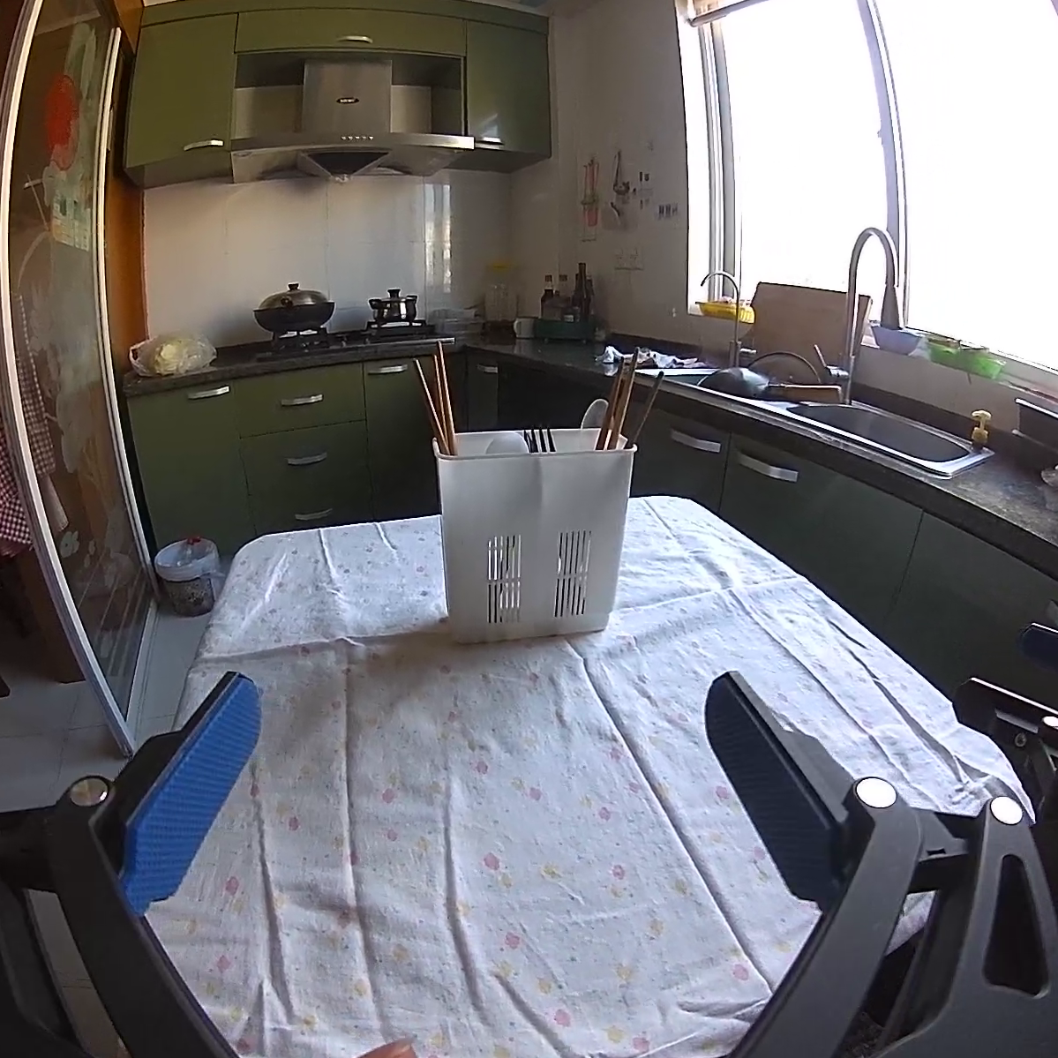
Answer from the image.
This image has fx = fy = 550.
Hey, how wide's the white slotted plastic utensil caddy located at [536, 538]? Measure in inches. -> 5.3
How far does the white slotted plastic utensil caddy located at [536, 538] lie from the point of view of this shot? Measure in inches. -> 15.5
